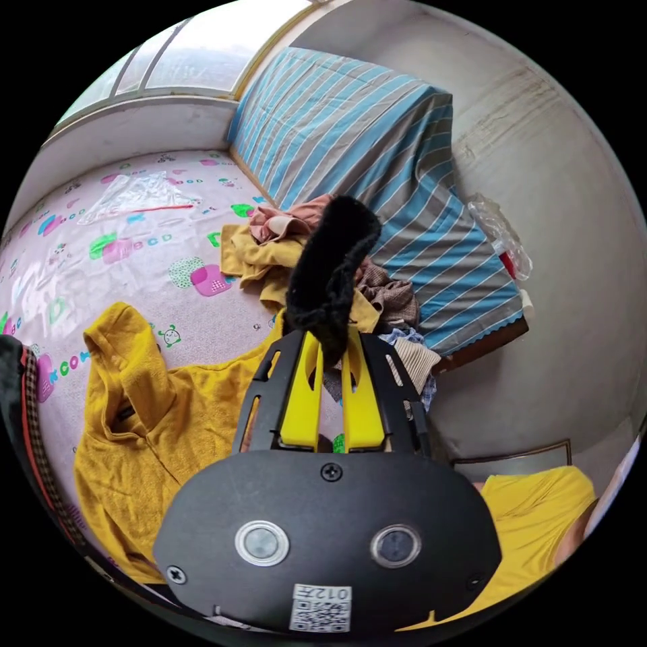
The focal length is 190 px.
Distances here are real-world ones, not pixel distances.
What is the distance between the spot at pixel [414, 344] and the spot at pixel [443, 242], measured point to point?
49.1 centimeters.
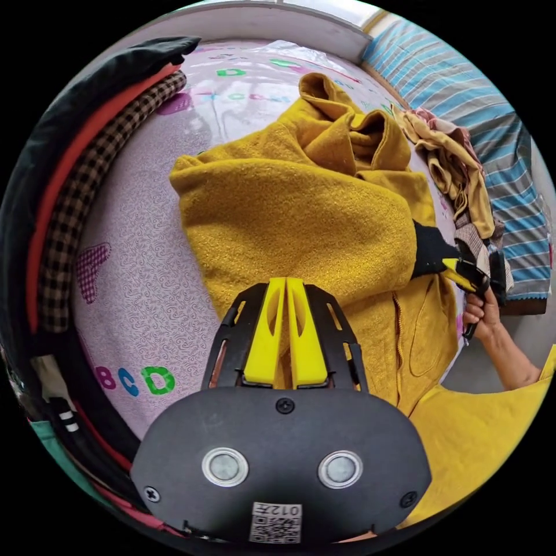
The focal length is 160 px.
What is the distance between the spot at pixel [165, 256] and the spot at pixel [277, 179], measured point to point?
16.8 centimeters.
